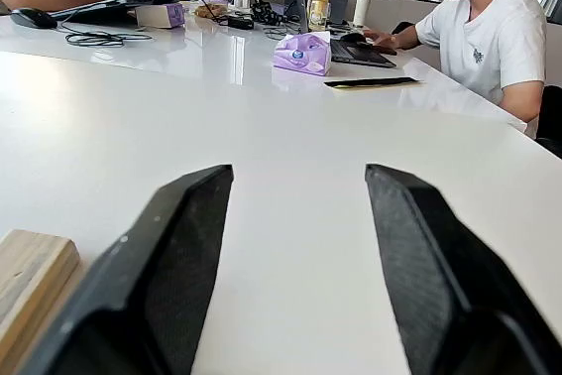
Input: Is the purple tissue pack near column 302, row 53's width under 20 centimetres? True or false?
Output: True.
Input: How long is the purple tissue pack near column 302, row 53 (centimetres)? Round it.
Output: About 12 centimetres.
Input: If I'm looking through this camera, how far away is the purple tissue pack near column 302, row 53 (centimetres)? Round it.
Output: About 62 centimetres.
